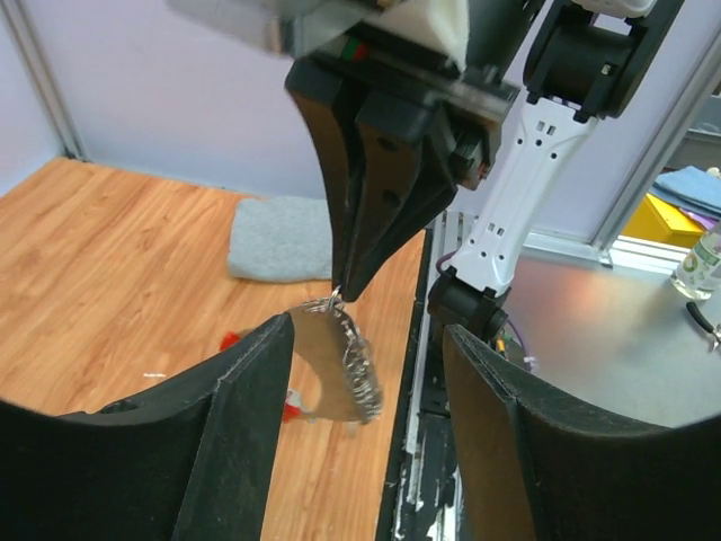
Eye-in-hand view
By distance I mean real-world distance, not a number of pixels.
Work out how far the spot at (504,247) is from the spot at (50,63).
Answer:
Estimated: 821 millimetres.
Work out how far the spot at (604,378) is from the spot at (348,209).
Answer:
Estimated: 548 millimetres.
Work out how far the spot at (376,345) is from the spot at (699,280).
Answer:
Estimated: 533 millimetres.
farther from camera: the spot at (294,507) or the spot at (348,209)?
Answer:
My answer is the spot at (294,507).
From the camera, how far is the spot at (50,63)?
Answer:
It's 750 millimetres away.
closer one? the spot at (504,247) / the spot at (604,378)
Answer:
It's the spot at (504,247).
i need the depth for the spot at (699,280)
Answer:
The depth is 694 millimetres.
